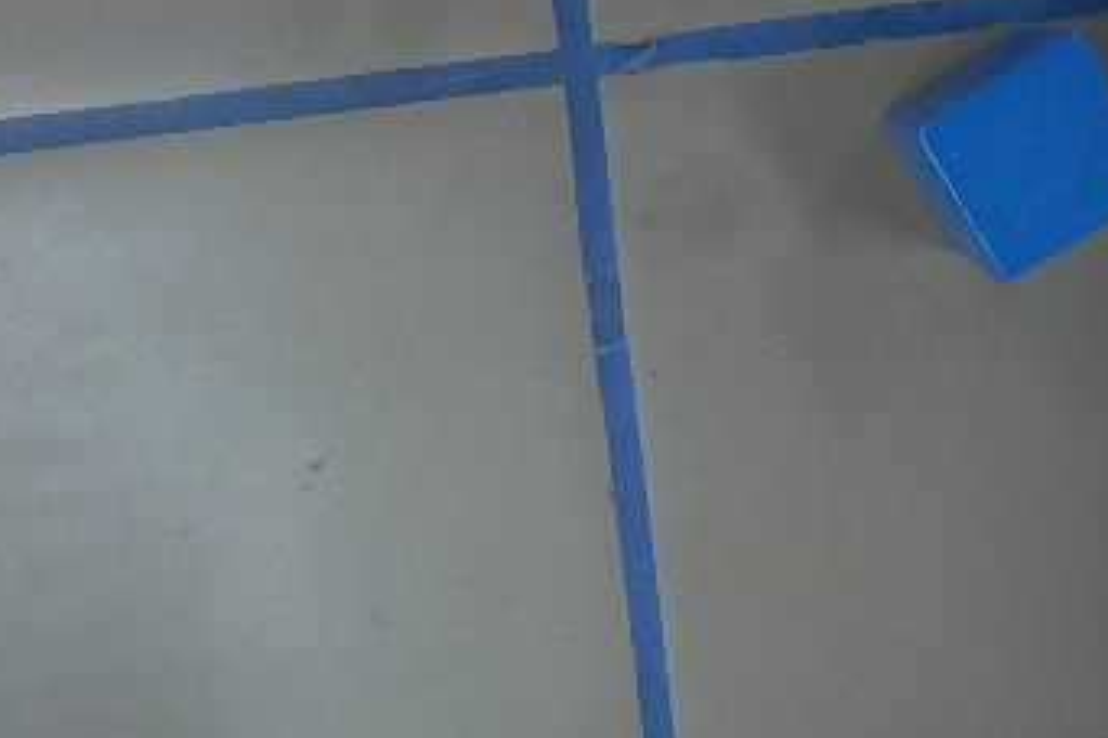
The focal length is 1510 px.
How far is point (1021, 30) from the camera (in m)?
0.432
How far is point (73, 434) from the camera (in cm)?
45.7
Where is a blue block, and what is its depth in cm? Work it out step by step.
Position in the image: (1028, 154)
Edge pixels: (973, 60), (1078, 243)
Size in the image = sqrt((1078 - 973)^2 + (243 - 60)^2) = 211 px
Real size ≈ 5.7 cm
Distance from the camera = focal length * real size / size in the image = 1510 * 5.7 / 211 = 40.8 cm
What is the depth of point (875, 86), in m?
0.438
